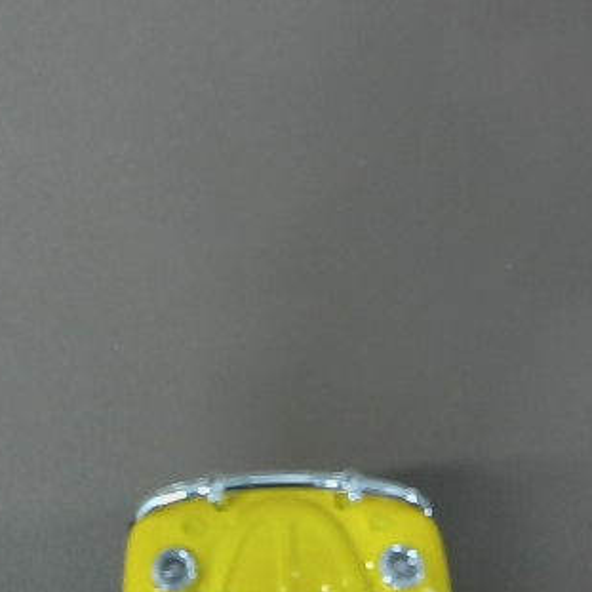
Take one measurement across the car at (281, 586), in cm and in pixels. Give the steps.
Physical size ≈ 4.8 cm
Opposite edges: (124, 586), (450, 586)
Apparent size = 450 − 124 = 326 px
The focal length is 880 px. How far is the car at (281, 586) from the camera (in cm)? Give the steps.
Distance from the camera = focal length × physical size ÷ apparent size = 880 × 4.8 ÷ 326 = 13.0 cm
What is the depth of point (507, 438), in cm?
18.4
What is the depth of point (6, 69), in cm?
16.6
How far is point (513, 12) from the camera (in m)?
0.170
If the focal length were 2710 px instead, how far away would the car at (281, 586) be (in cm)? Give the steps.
Distance from the camera = focal length × physical size ÷ apparent size = 2710 × 4.8 ÷ 326 = 39.9 cm
